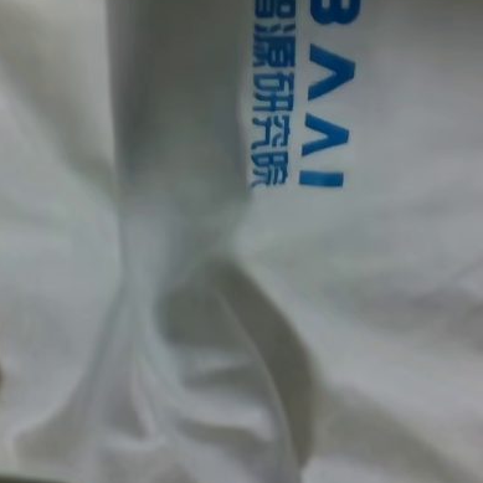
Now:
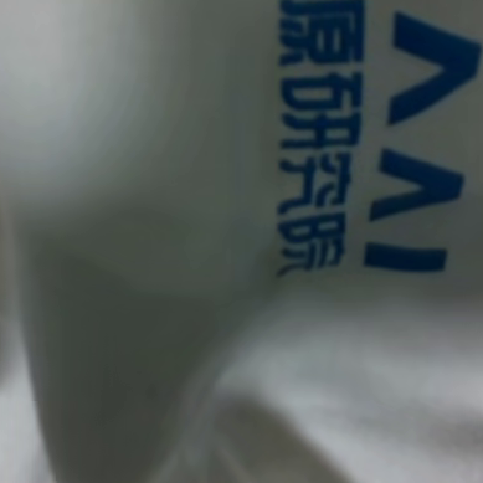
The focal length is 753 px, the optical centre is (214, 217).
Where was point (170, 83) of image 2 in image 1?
[202, 81]
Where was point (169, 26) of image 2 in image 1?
[203, 51]
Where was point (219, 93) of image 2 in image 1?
[227, 87]
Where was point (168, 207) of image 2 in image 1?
[197, 149]
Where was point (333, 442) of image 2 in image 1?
[285, 297]
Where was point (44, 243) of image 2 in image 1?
[128, 168]
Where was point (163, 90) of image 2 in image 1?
[198, 84]
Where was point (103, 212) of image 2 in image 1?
[162, 150]
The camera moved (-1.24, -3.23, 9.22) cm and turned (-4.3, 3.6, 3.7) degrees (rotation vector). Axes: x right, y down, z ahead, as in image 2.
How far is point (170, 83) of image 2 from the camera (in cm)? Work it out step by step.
Same point in image 1: (202, 81)
Lens distortion: small
Without the rotation = (202, 81) rotated by (4.3, -3.6, -3.7) degrees = (143, 24)
Disparity in y = 24 - 83 = -59 px
Pixels from centre = 24 - 217 = -193 px
Depth = (focal length · move down - pixels from centre · move ahead) / disparity = (753 · (-3.23) - (-193) · 9.22) / (-59) = (-2432.19 - (-1779.46)) / (-59) = -652.73 / (-59) = 11.1 cm
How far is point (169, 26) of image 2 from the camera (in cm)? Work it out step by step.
Same point in image 1: (203, 51)
Lens distortion: small
Without the rotation = (203, 51) rotated by (4.3, -3.6, -3.7) degrees = (142, -7)
Disparity in y = -7 - 26 = -33 px
Pixels from centre = -7 - 217 = -224 px
Depth = (focal length · move down - pixels from centre · move ahead) / disparity = (753 · (-3.23) - (-224) · 9.22) / (-33) = (-2432.19 - (-2065.28)) / (-33) = -366.91 / (-33) = 11.1 cm
